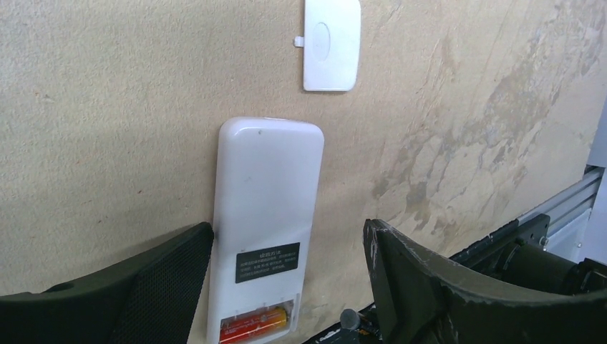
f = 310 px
> Which is the more distant of the surface at column 321, row 239 and the surface at column 563, row 218?
Comparing the surface at column 321, row 239 with the surface at column 563, row 218, the object at greater depth is the surface at column 563, row 218.
> Is it more than 0.3 meters from the camera to the surface at column 282, row 293? (yes/no)
no
> How far off is the surface at column 541, row 18 from whoever took this picture, in metres?
The range from the camera to the surface at column 541, row 18 is 0.282 meters.
> How far is the surface at column 532, row 130 from where the picture was taken, in metres?
The surface at column 532, row 130 has a depth from the camera of 0.335 meters.
> how far away is the surface at column 562, row 269 from the camera in this shot
Give it in metres.
The surface at column 562, row 269 lies at roughly 0.312 meters from the camera.
> How far off is the surface at column 321, row 239 from the surface at column 563, row 218, in metres?
The surface at column 563, row 218 and the surface at column 321, row 239 are 0.460 meters apart.
